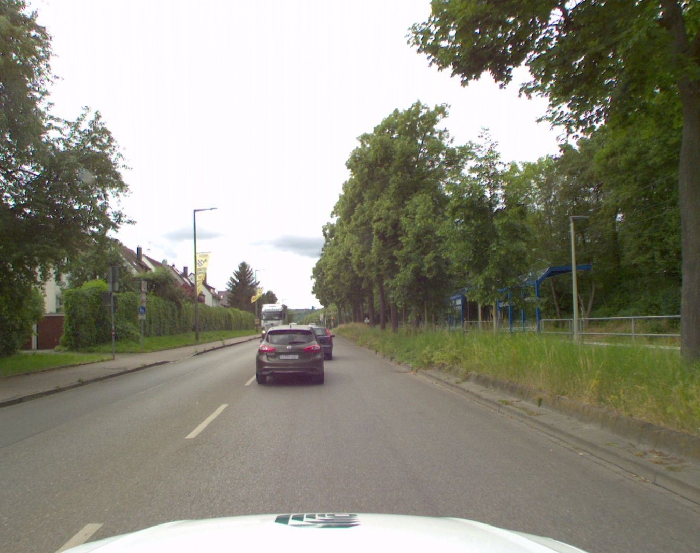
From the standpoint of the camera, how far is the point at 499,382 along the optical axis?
10218 mm

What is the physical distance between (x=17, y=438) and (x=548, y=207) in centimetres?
3753

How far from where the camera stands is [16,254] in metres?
13.8

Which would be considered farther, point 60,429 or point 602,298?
point 602,298

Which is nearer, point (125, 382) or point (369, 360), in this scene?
point (125, 382)

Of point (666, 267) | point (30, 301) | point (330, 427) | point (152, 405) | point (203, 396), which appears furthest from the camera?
point (666, 267)

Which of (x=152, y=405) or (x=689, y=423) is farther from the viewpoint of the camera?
(x=152, y=405)

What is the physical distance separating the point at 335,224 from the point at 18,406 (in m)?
47.9

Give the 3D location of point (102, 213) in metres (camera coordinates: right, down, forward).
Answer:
(-7.91, -1.94, 15.59)

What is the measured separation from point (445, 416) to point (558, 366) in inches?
80.3

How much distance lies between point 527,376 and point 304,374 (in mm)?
5314

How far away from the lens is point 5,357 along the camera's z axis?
18976 millimetres

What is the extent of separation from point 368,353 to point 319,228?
3108 cm

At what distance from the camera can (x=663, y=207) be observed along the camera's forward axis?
1083 inches

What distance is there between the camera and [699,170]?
796 cm

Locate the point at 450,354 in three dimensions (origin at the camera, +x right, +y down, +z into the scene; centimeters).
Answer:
(261, 208, 1347)

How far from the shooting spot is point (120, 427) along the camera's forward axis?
7427 mm

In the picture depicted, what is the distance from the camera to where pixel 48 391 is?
461 inches

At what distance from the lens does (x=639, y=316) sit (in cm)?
1313

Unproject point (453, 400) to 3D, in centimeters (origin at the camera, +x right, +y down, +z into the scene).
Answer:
(199, 244, 997)

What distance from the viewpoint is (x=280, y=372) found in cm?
1216

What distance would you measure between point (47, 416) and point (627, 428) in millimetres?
9114

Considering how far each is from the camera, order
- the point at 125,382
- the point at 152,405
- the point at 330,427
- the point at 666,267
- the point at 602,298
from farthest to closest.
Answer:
the point at 602,298 → the point at 666,267 → the point at 125,382 → the point at 152,405 → the point at 330,427
